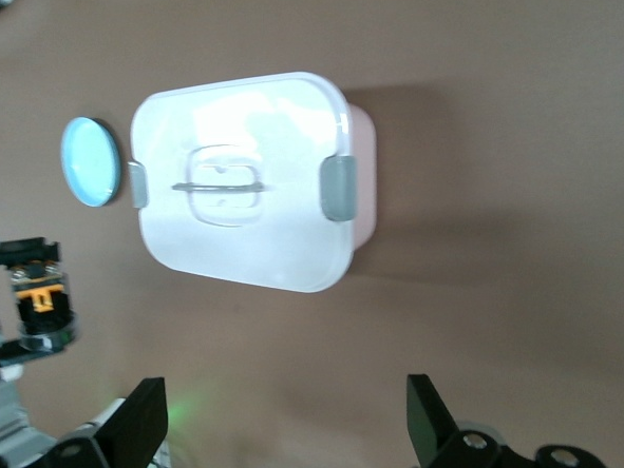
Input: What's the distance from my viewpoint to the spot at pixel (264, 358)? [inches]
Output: Maybe 28.6 inches.
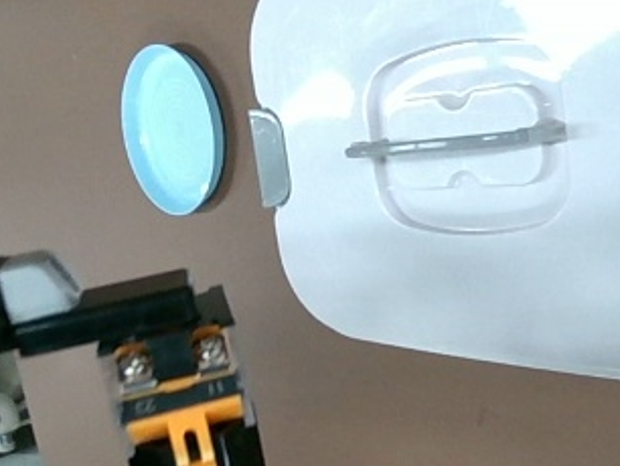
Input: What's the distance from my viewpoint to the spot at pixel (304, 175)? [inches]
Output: Maybe 19.9 inches.
